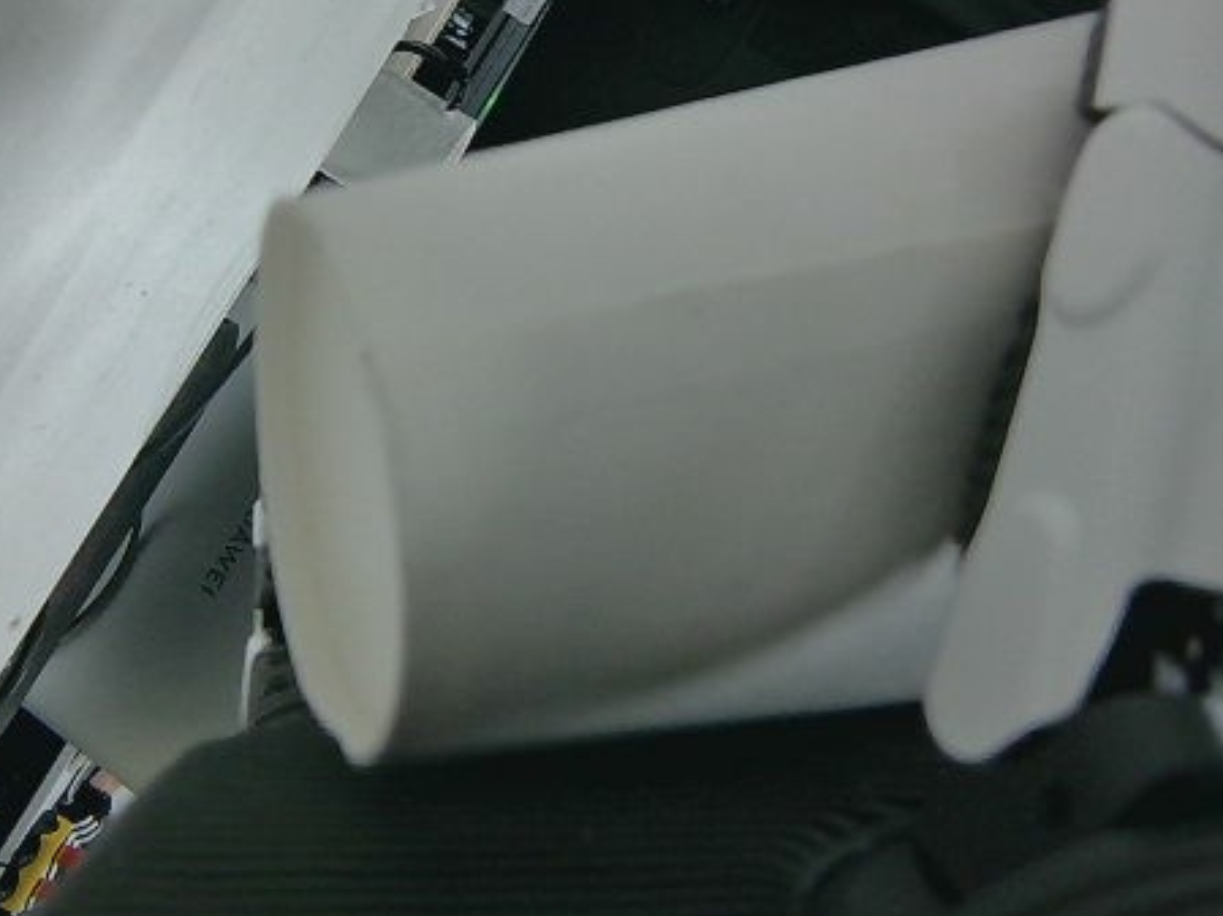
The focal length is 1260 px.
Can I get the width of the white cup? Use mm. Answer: 50 mm
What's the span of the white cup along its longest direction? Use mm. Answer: 70 mm
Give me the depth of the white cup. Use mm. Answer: 105 mm
